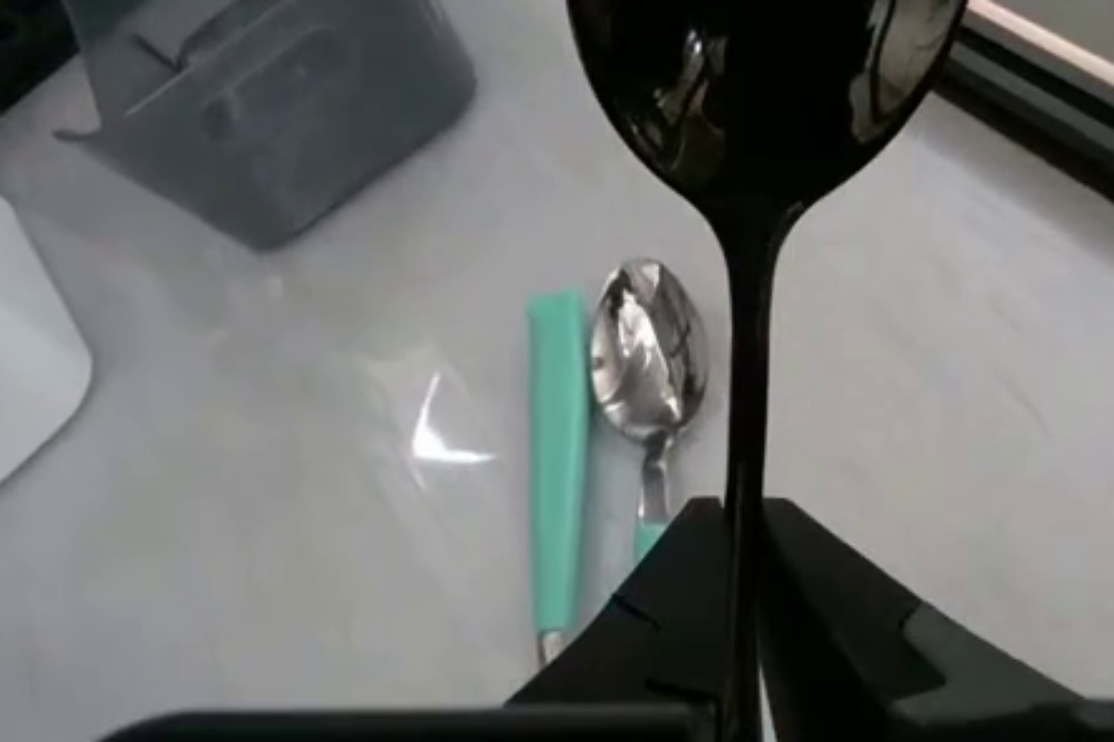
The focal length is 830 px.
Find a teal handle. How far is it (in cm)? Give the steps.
Position in the image: (559, 320)
Edges: (558, 295), (563, 630)
Size in pixels = sqrt((563 - 558)^2 + (630 - 295)^2) = 335 px
True size: about 10.8 cm
Depth = focal length * true size / size in pixels = 830 * 10.8 / 335 = 26.8 cm
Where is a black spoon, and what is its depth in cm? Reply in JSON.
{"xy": [765, 56], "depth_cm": 8.7}
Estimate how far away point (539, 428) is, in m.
0.26
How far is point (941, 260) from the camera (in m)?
0.25
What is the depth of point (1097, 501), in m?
0.21
